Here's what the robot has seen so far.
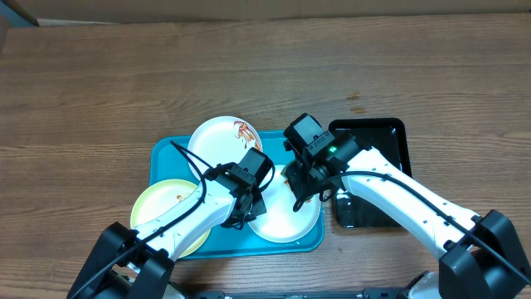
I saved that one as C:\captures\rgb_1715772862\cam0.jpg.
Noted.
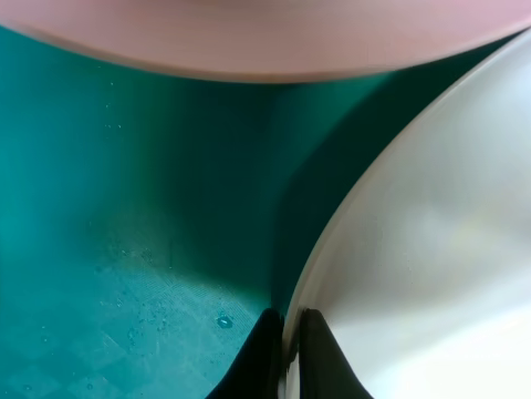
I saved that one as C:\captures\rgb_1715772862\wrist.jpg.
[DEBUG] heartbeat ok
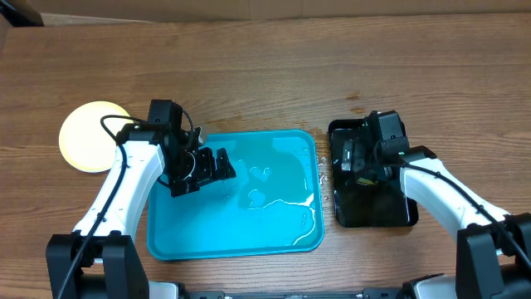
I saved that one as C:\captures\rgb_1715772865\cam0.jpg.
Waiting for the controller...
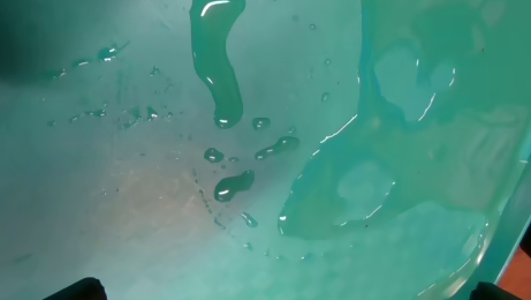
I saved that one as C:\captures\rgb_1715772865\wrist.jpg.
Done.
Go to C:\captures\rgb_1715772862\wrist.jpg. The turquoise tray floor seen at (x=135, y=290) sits 98 millimetres from the camera.
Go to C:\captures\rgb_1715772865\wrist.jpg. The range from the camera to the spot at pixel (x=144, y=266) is 177 millimetres.
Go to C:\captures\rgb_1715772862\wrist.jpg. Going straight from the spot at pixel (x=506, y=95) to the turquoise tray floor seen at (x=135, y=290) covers 102 millimetres.
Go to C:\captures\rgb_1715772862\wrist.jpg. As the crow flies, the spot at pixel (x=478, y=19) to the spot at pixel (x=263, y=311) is 86 millimetres.
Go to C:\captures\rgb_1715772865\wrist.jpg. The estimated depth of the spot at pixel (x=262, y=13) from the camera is 144 millimetres.
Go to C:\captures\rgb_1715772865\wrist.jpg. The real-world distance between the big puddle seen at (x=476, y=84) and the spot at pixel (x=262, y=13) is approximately 132 millimetres.
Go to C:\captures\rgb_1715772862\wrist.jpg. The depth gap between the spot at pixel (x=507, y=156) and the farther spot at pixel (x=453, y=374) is 27 millimetres.
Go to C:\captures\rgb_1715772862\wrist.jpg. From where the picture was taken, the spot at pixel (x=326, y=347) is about 71 millimetres away.
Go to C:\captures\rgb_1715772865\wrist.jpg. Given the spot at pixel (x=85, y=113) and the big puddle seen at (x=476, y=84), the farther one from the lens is the big puddle seen at (x=476, y=84).
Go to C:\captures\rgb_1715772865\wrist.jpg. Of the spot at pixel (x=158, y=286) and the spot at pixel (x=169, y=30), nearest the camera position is the spot at pixel (x=169, y=30).
